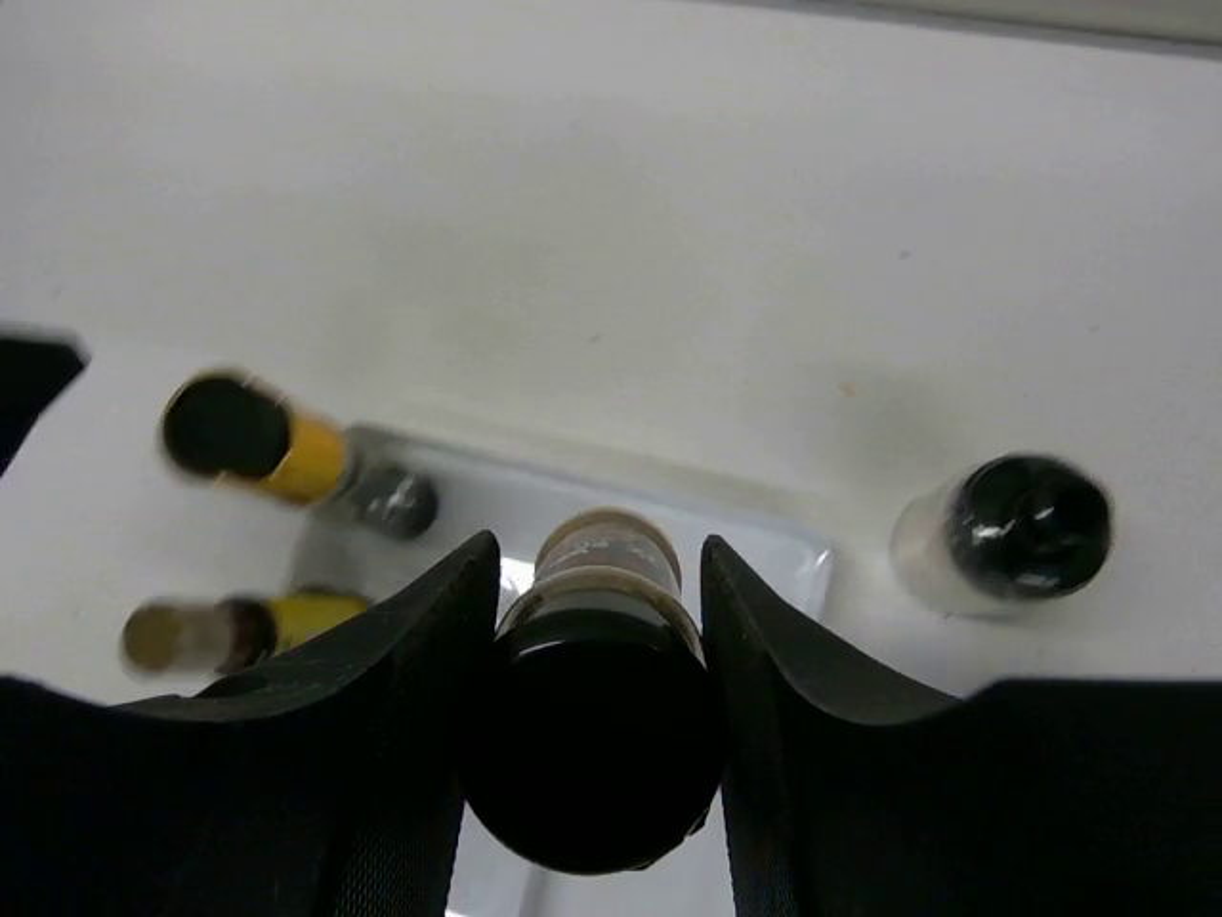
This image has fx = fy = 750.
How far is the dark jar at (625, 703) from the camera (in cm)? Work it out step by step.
Real span ≈ 3.4 cm
Edges: (493, 656), (720, 737)
Span in pixels = √((720 − 493)² + (737 − 656)²) = 241 px
Distance = focal length × real span ÷ span in pixels = 750 × 3.4 ÷ 241 = 10.6 cm
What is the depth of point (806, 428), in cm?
41.6
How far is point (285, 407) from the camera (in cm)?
27.9
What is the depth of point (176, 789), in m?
0.051
